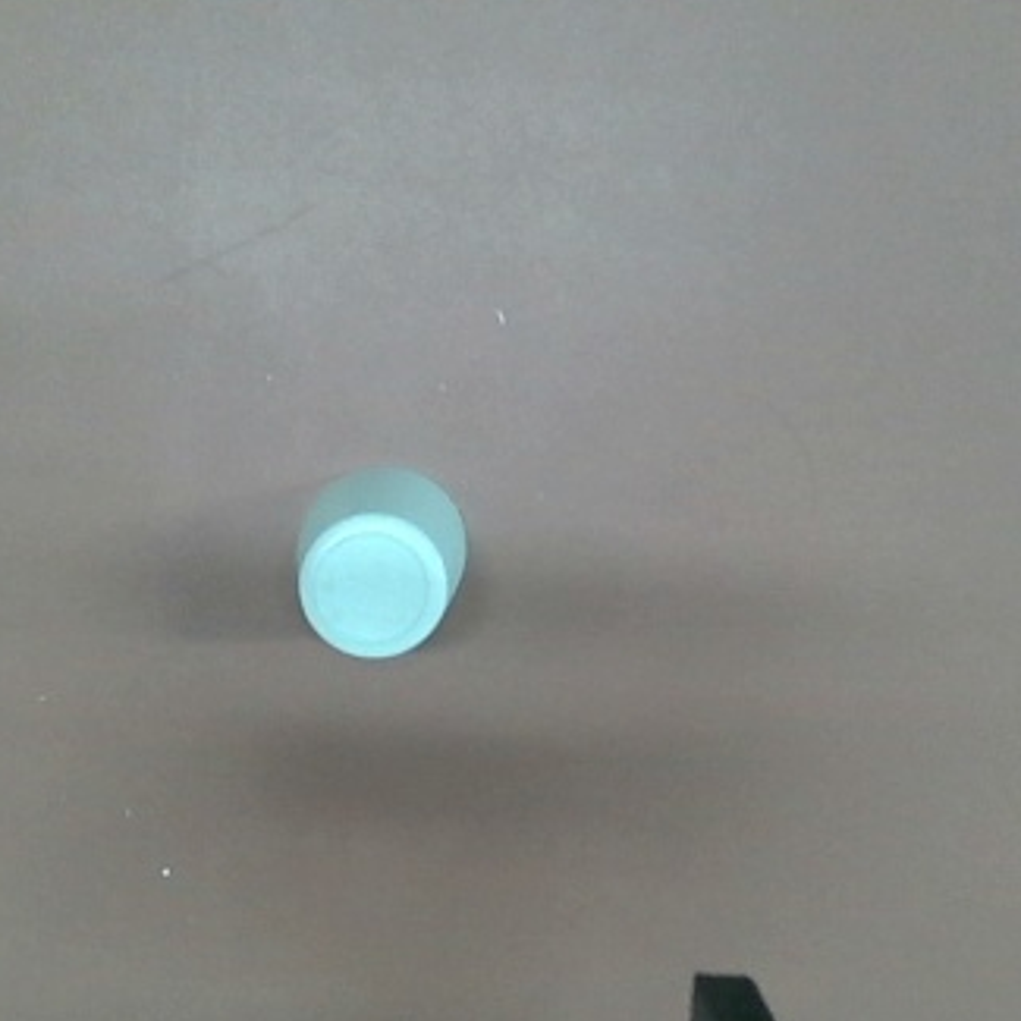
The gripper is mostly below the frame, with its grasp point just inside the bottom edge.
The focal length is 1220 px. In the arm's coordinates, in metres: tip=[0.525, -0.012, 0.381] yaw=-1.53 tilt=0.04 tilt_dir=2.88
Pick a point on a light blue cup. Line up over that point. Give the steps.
Light blue cup: at (387, 532)
Where the gripper would land: (398, 599)
Gap right in the image ~ -0.003 m
Gap up in the image ~ 0.025 m
Image right, in the arm's axes = (cos(yaw), sin(yaw)) = (cos(-1.53), sin(-1.53)) = (0.041, -0.999)
Image up, in the arm's axes = (-sin(yaw), cos(yaw)) = (0.999, 0.041)
Move = gap right * image right + gap up * image up = -0.003 * (0.041, -0.999) + 0.025 * (0.999, 0.041) = (0.025, 0.004) m
Target = tip + move = (0.525, -0.012) + (0.025, 0.004) = (0.550, -0.008) m
Distance to move = sqrt(0.025**2 + 0.004**2) = 0.025 m
Lined up to begin with (within 0.02 m)? 0.025 >= 0.02, so no
